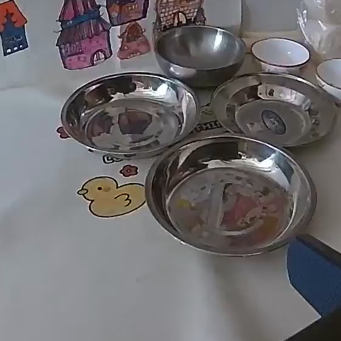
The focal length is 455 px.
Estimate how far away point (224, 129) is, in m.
0.56
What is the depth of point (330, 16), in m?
0.61
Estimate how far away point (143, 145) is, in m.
0.55
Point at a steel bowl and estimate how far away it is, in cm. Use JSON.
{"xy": [200, 55], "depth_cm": 65.4}
